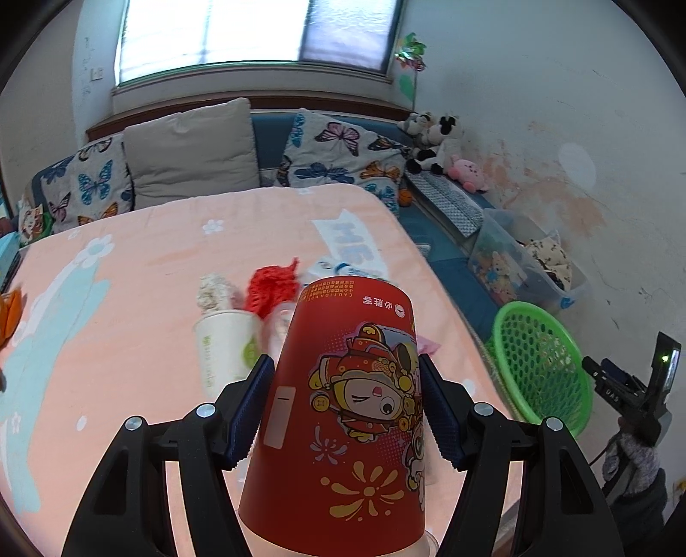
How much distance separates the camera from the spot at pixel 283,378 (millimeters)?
~90 millimeters
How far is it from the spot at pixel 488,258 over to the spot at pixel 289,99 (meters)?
~1.270 meters
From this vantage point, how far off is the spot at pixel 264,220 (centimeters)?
~44.5 centimeters
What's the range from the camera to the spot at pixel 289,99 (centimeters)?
~113.7 centimeters
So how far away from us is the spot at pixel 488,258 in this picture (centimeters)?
~84.9 centimeters
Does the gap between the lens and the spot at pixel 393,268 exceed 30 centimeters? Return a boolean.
true
